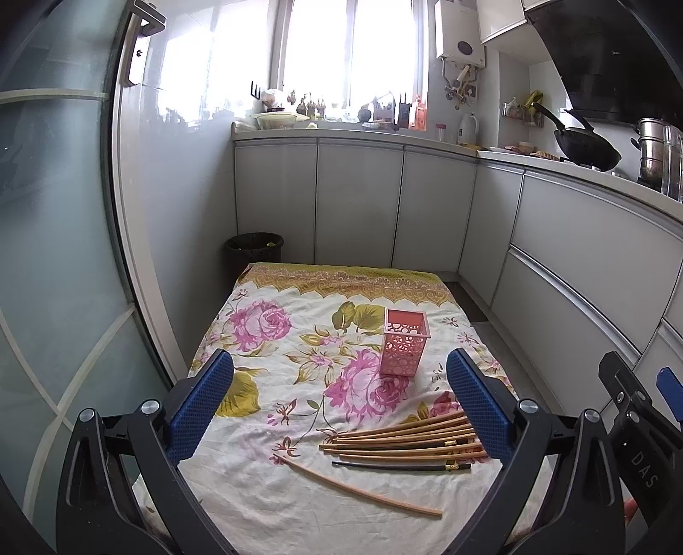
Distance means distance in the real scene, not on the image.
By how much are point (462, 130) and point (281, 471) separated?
191.4 cm

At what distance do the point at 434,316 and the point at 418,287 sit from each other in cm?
13.4

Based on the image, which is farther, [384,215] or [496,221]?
[384,215]

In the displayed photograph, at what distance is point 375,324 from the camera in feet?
1.939

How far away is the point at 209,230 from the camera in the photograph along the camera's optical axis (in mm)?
921

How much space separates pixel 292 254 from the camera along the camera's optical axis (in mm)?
1323

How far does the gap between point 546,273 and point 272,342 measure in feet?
2.891

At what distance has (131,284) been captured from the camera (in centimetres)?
34.7

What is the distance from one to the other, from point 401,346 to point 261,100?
66.25 inches

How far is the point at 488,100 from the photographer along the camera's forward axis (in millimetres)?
1237

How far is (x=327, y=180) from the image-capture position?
116.1 cm

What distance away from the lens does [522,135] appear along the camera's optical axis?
3.959ft

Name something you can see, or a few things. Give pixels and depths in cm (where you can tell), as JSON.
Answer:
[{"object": "single wooden chopstick", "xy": [360, 492], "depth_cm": 24.8}, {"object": "pink perforated holder", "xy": [404, 348], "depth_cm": 42.3}, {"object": "floral cloth", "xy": [273, 376], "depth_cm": 43.4}, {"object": "dark waste bin", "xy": [254, 252], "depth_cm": 98.1}, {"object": "glass door", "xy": [51, 256]}]

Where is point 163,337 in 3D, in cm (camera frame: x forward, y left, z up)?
(44.9, 37.1, -12.2)

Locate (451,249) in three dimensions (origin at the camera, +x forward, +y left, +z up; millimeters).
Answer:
(1351, -603, 164)

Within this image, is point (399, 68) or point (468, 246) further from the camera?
point (399, 68)

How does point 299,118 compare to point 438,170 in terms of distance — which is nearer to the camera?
point 438,170

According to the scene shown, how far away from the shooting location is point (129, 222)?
12.77 inches
